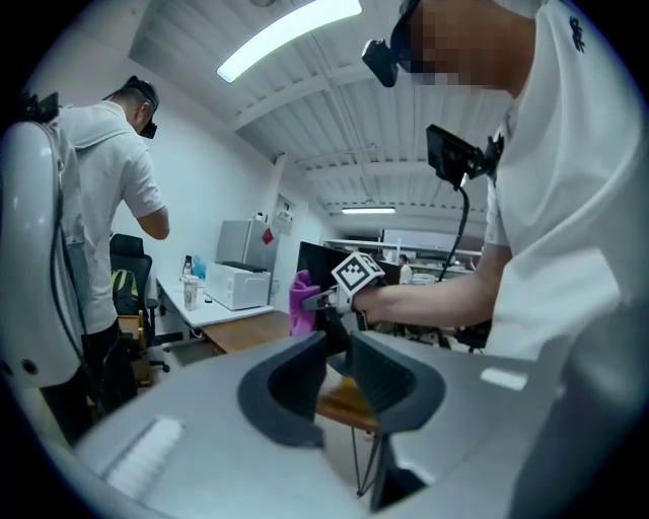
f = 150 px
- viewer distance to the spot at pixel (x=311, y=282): 41.8 cm
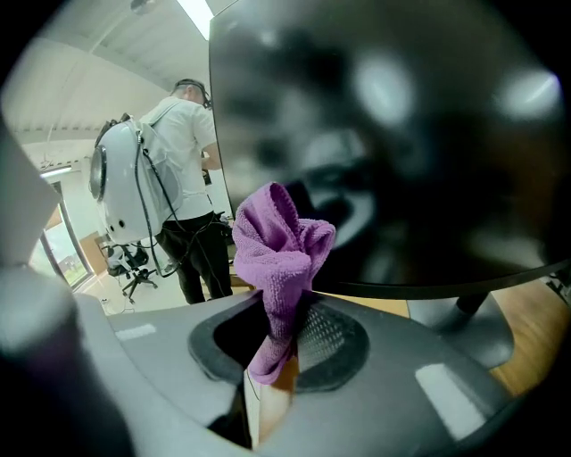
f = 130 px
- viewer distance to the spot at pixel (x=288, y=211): 9.9 cm
